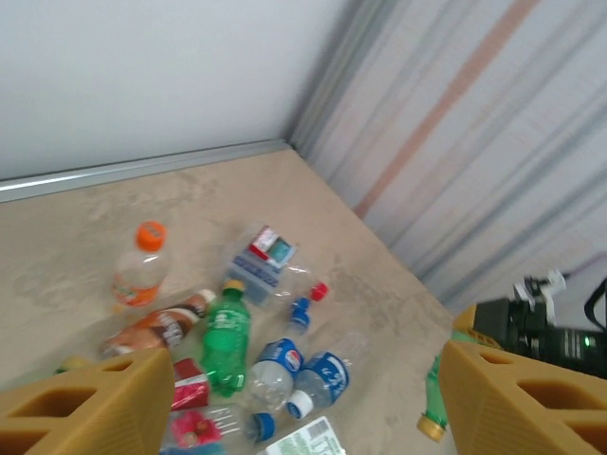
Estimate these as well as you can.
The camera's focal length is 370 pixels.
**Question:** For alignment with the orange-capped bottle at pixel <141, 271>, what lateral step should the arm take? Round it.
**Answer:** 0.18 meters left

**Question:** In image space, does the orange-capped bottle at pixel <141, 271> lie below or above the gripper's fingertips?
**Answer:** above

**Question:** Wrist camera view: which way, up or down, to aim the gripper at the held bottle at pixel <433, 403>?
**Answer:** down

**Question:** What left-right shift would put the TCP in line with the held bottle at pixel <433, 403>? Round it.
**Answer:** 0.16 meters right

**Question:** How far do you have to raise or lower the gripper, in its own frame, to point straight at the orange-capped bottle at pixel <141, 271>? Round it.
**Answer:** 0.16 meters down

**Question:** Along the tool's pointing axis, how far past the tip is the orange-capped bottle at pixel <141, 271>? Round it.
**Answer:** 0.29 meters

